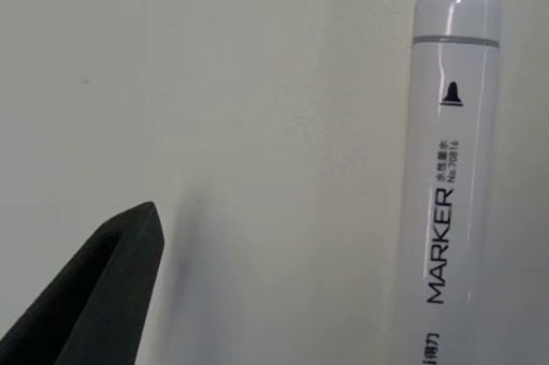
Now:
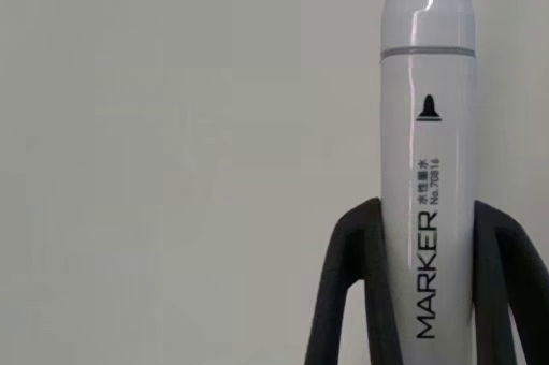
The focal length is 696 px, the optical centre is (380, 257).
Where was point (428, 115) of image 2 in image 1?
moved
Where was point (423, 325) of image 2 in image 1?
moved
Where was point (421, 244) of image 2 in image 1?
moved
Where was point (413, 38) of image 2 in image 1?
moved
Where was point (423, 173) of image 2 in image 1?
moved
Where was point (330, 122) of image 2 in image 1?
out of view
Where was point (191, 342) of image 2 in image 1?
out of view
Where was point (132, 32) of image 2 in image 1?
out of view
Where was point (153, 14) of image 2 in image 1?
out of view
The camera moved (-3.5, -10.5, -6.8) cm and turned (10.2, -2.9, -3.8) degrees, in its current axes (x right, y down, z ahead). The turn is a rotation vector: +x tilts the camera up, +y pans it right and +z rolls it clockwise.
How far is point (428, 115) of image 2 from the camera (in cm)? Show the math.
In image 1: it moved, so can't triangulate
Depth by eye ~ 11.5 cm
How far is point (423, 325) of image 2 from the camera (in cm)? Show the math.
In image 1: it moved, so can't triangulate
Depth by eye ~ 11.7 cm
